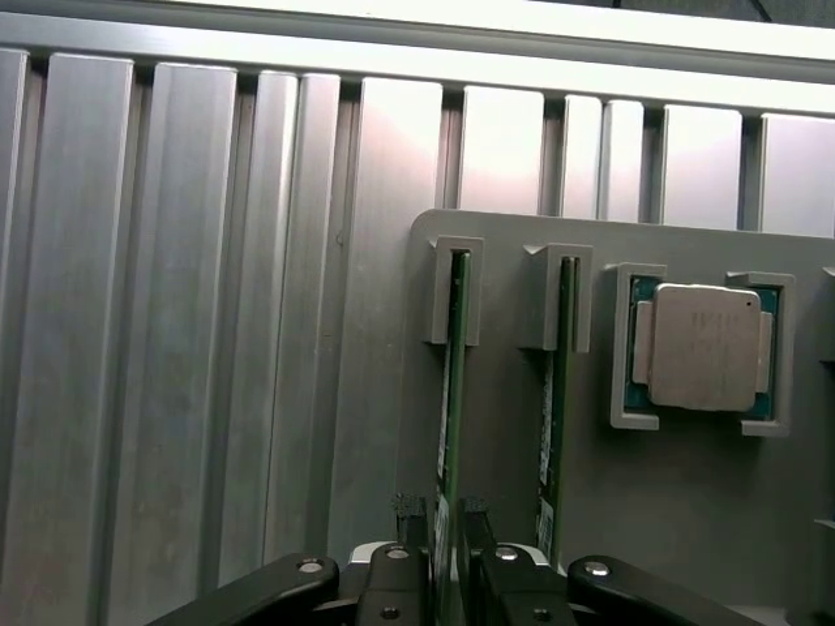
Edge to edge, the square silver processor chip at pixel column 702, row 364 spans 4 cm.
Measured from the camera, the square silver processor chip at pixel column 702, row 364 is 18 cm away.
